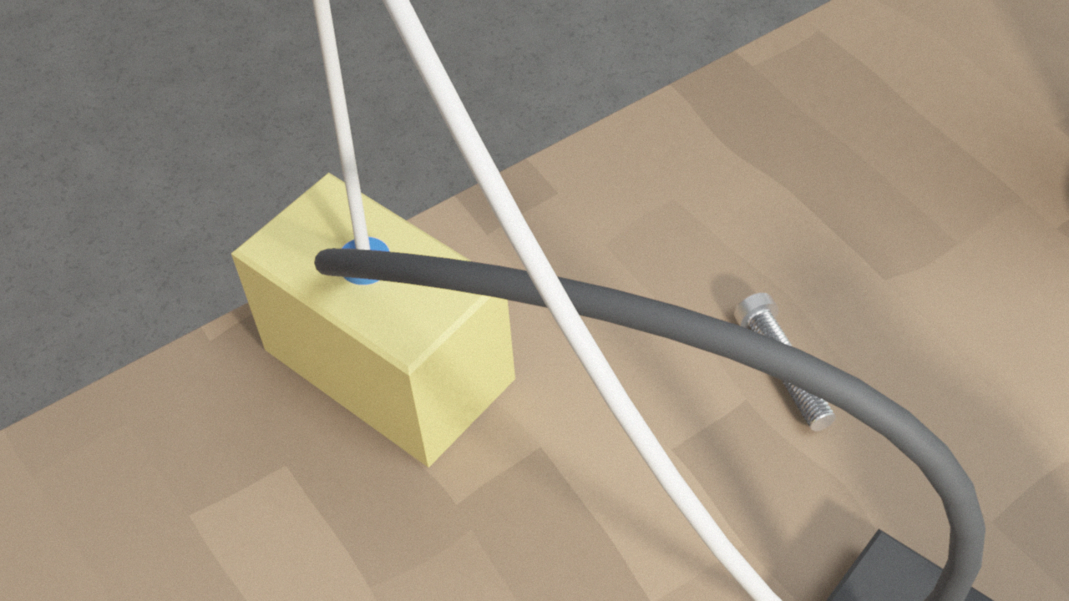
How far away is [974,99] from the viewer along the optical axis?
67.5 centimetres

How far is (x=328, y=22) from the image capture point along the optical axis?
0.458 m

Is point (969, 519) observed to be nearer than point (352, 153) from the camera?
Yes

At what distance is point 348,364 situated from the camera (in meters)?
0.535

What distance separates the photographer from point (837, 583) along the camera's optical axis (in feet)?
1.691

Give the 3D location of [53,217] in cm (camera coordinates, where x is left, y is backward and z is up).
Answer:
(67.7, -185.3, 11.7)

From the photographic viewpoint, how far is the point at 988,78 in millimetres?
684

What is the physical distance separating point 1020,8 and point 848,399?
44.0 cm

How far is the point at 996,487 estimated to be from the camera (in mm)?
538

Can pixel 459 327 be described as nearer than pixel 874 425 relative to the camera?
No

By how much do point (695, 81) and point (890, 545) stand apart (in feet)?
0.950

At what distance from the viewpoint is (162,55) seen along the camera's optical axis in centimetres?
205.3

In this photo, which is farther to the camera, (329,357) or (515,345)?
(515,345)

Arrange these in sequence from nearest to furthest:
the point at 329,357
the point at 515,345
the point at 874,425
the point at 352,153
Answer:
the point at 874,425 → the point at 352,153 → the point at 329,357 → the point at 515,345

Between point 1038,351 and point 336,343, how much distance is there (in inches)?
11.98

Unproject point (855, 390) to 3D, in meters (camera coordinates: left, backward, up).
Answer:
(-0.087, -0.358, -0.024)

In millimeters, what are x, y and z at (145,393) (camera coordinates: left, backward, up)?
(173, -585, -41)

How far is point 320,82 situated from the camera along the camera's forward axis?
200.0 centimetres

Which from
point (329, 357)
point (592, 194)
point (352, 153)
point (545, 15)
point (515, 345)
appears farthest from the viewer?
point (545, 15)

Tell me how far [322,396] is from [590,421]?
4.67 inches

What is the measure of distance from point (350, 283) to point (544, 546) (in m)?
0.131

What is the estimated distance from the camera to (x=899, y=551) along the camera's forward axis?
1.625ft

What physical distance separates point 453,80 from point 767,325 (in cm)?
147.1
